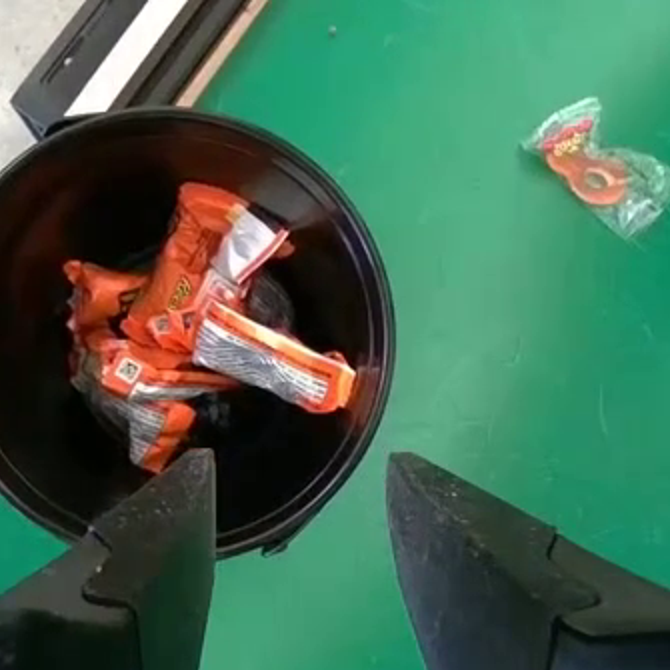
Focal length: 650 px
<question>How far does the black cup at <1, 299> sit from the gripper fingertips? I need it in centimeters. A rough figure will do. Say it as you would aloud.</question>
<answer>Seventeen centimetres</answer>
